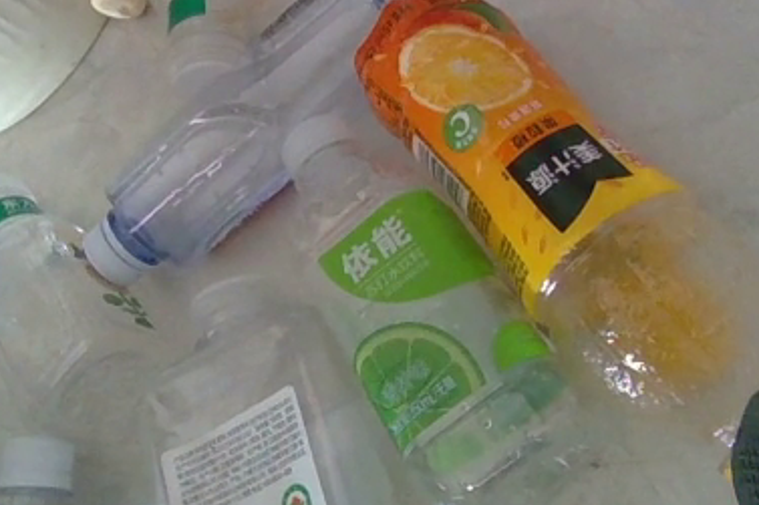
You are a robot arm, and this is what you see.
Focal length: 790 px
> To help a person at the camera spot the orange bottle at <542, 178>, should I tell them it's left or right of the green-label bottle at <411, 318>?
right
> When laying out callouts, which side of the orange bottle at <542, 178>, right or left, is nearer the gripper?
left
